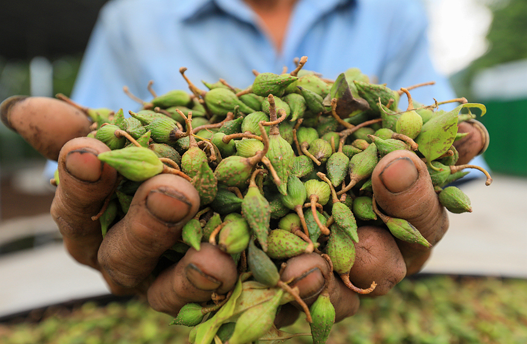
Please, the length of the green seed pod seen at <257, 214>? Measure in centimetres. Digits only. 2.2
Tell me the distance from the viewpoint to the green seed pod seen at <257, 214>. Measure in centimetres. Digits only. 13.4
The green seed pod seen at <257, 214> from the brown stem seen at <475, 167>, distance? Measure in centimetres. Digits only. 9.1
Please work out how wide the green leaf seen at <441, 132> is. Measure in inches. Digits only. 0.5
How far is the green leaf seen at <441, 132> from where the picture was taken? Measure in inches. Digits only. 6.0
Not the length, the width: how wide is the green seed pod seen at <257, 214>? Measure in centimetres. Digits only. 0.9
